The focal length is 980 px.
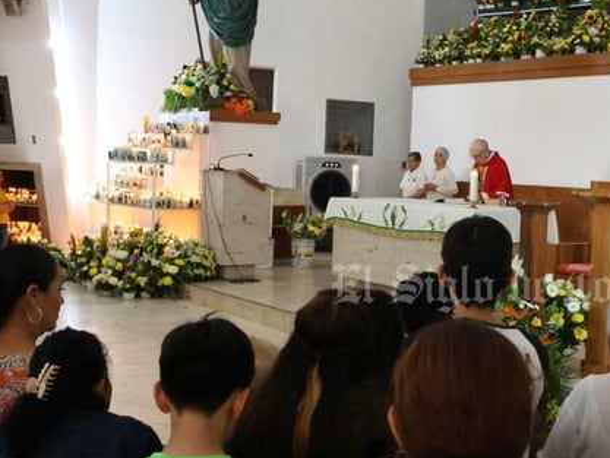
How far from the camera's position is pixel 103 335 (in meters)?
7.64

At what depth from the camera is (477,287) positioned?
262 centimetres

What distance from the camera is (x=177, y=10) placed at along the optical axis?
1232 cm

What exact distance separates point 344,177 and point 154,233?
3.66 metres

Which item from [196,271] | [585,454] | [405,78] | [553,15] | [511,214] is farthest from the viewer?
[405,78]

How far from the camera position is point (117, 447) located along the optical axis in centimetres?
202

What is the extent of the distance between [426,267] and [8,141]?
21.7ft

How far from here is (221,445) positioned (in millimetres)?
1775

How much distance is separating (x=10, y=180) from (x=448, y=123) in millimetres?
5601

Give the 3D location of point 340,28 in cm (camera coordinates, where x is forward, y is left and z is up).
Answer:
(1336, -48, 274)

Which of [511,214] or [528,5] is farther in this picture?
[528,5]

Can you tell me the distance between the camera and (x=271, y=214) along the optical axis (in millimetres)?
10303

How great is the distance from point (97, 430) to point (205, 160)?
8.31 m

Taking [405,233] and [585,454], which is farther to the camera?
[405,233]

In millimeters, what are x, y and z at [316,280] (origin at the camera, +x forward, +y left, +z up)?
(9986, -125, -515)

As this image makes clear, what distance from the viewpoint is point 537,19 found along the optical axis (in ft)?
39.0

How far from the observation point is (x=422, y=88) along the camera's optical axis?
43.5 ft

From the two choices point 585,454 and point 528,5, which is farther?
point 528,5

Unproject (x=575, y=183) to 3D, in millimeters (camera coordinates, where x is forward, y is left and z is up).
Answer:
(11001, -3102, 517)

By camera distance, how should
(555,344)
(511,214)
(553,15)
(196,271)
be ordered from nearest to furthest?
(555,344), (511,214), (196,271), (553,15)

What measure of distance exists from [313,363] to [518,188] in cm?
995

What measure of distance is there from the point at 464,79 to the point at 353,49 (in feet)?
5.78

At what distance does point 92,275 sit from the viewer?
1005 cm
